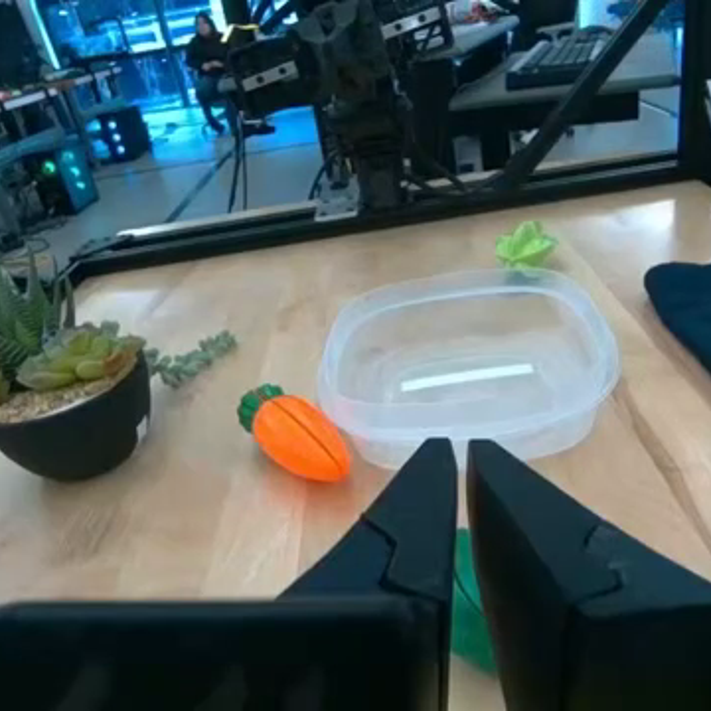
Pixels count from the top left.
left or right from the fingertips to the small grey-green sprig	left
the carrot left or right of hand	left
the spiky potted plant left-right relation to gripper	left
the small grey-green sprig approach depth from the fingertips	14.6 inches
tool tip to the spiky potted plant along axis	9.9 inches
